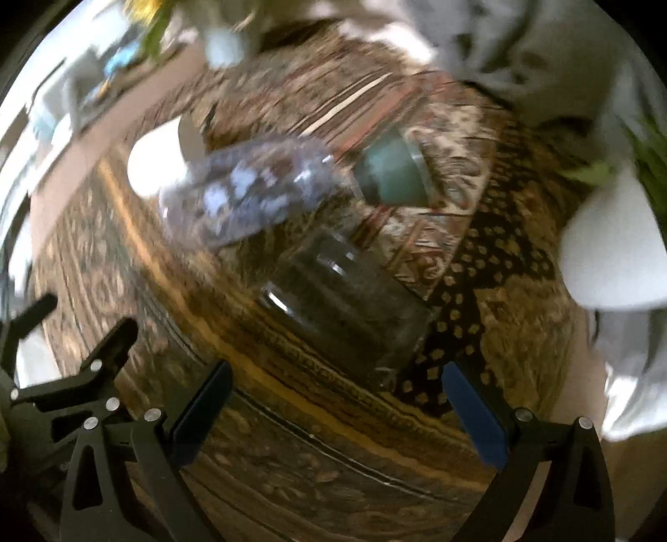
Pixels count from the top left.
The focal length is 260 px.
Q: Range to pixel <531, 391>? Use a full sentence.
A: Pixel <531, 391> sits 7.0 inches from the camera.
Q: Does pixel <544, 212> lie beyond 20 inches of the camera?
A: No.
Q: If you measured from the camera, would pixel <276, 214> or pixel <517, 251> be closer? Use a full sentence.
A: Between pixel <276, 214> and pixel <517, 251>, the one more in the foreground is pixel <276, 214>.
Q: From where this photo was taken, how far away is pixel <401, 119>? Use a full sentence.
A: Pixel <401, 119> appears at a camera distance of 9.8 inches.
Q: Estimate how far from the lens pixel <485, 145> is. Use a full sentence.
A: Pixel <485, 145> is at a depth of 9.8 inches.
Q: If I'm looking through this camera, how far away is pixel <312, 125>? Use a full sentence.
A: The depth of pixel <312, 125> is 9.4 inches.
